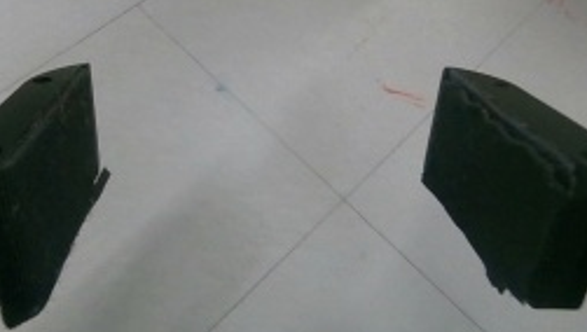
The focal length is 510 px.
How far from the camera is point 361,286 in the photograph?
13.7cm

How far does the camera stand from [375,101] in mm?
162

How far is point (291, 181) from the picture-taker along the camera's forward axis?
0.478ft

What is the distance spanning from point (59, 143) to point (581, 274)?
86 mm

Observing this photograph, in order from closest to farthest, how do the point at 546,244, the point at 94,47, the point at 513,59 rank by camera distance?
the point at 546,244
the point at 94,47
the point at 513,59

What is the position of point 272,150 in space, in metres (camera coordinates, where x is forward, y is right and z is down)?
(0.149, -0.007, -0.005)

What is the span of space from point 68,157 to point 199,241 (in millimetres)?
51

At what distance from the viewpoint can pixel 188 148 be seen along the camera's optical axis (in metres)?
0.144

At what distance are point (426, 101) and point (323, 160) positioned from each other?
4.1 cm

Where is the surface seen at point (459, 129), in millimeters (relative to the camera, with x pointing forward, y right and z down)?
(96, 30, -7)

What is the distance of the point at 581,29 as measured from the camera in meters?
0.188

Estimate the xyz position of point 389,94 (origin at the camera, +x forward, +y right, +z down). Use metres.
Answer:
(0.164, 0.029, -0.023)

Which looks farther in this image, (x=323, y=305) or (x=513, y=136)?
(x=323, y=305)

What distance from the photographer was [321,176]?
0.148 metres

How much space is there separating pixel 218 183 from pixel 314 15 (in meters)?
0.070

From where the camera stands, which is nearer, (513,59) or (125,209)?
(125,209)

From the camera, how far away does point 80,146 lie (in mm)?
97

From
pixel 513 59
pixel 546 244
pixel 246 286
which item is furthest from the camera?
pixel 513 59

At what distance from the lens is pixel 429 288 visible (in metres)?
0.140

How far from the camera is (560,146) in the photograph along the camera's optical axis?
0.251ft

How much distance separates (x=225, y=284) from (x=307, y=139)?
0.049 metres

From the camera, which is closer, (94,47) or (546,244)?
(546,244)
